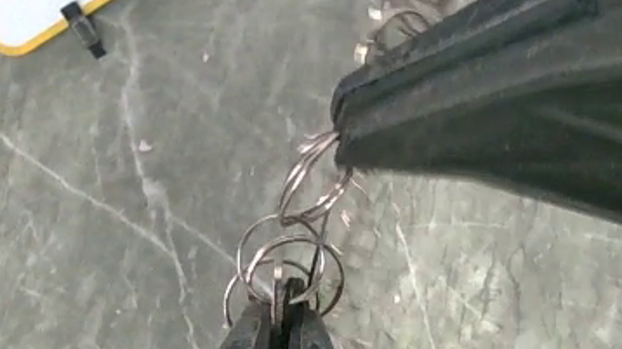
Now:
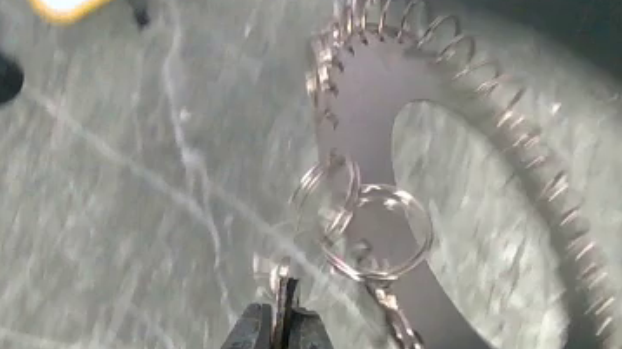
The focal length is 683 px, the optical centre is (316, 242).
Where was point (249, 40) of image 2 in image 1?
[207, 67]
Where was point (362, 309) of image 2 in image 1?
hidden
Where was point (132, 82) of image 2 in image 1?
[90, 114]
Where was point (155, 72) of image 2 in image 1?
[113, 103]
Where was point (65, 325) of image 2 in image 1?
out of view
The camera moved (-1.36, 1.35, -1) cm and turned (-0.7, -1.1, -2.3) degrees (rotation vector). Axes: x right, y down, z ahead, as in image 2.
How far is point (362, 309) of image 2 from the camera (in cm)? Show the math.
In image 1: hidden, so can't triangulate
Estimated depth ~ 42.9 cm
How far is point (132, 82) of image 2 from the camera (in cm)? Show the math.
In image 1: (90, 114)
Lens distortion: small
Without the rotation = (90, 114) rotated by (0.7, 1.1, 2.3) degrees = (109, 97)
Disparity in x = 109 - 132 = -23 px
Pixels from centre = 109 - 316 = -207 px
Depth = (focal length * move right - pixels from centre * move ahead) / disparity = (683 * (-1.36) - (-207) * (-1)) / (-23) = (-928.88 - 207) / (-23) = -1135.88 / (-23) = 49.4 cm
